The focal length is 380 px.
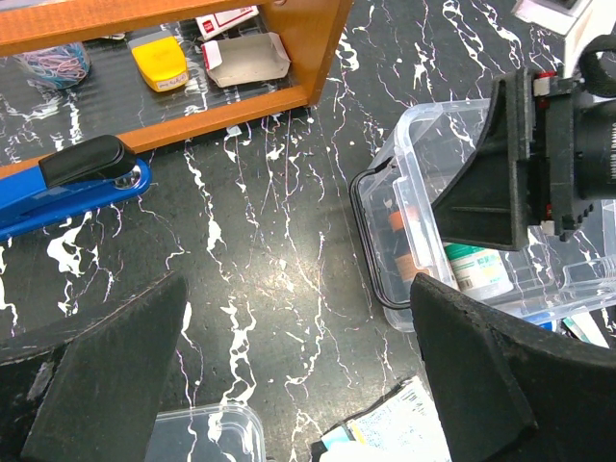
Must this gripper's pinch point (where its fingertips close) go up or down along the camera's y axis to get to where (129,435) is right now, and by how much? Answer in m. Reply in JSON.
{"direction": "down", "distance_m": 0.036}

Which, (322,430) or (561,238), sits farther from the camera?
(322,430)

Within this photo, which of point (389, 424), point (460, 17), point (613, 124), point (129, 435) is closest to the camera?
point (129, 435)

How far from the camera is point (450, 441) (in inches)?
4.25

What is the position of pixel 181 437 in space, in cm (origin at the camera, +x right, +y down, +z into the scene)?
(-9.5, 16.2, 29.7)

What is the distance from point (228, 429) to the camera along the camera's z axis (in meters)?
0.304

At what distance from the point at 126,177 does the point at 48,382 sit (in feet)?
0.970

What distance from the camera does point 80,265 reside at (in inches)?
12.56

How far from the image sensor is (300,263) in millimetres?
350

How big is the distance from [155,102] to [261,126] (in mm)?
105

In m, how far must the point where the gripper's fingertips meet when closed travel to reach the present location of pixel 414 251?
0.124

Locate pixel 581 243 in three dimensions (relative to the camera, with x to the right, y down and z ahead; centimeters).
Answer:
(30.4, 1.0, 40.3)

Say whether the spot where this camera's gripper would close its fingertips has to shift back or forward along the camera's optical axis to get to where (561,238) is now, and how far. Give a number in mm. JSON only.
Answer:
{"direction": "forward", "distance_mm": 73}

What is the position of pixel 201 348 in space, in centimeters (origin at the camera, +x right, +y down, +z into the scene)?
(-8.4, 9.7, 31.7)

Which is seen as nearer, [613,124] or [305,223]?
[613,124]

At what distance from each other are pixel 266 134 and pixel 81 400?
1.075ft

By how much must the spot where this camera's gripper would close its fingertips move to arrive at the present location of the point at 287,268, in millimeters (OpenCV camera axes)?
(-11, 13, 197)

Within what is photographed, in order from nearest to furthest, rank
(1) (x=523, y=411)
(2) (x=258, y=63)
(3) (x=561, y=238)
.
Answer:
1. (1) (x=523, y=411)
2. (3) (x=561, y=238)
3. (2) (x=258, y=63)

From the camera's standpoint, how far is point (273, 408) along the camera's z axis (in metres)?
0.314

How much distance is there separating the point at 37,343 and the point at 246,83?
35.3 cm

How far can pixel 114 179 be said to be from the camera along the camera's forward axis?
0.316m

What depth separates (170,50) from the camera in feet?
1.147

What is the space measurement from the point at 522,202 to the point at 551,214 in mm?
17

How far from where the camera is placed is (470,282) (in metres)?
0.321

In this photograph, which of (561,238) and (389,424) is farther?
(389,424)

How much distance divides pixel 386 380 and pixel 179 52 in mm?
356

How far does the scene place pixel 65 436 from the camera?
2.96 inches
